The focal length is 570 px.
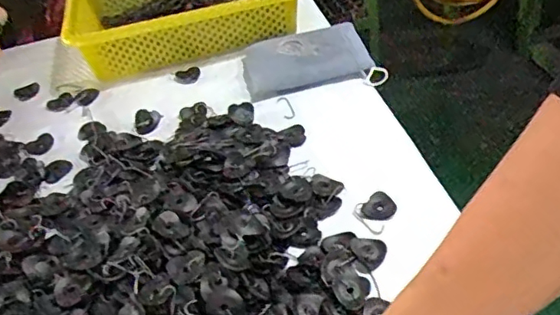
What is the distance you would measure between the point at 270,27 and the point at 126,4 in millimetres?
311

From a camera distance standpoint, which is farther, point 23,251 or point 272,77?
point 272,77

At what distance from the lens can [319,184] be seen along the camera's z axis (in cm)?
63.3

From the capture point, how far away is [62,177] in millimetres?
708

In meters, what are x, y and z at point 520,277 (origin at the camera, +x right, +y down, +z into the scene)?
(0.127, 0.064, 0.300)

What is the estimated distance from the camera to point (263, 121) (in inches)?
29.09

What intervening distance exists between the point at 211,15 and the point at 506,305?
63.2cm

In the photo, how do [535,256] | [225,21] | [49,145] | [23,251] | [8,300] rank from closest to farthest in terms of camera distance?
[535,256], [8,300], [23,251], [49,145], [225,21]

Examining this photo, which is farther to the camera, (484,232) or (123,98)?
(123,98)

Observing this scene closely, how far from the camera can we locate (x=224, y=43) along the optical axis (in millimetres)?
856

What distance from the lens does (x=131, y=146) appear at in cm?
71.4

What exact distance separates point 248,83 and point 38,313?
39.7 cm

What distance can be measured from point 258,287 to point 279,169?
17.2cm

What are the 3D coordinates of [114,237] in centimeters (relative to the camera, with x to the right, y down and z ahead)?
(-17.1, 8.3, 60.3)

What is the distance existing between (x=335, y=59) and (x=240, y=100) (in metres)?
0.15

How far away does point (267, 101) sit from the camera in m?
0.76

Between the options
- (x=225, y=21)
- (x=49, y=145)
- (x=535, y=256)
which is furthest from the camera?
(x=225, y=21)

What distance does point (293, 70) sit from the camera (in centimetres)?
78.7

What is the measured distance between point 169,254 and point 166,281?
34 millimetres

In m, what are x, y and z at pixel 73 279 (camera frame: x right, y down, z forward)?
(-0.199, 0.117, 0.566)

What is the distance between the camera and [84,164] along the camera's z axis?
71.9 centimetres

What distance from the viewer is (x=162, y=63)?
85.5 cm

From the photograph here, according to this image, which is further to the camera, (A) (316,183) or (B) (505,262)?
(A) (316,183)
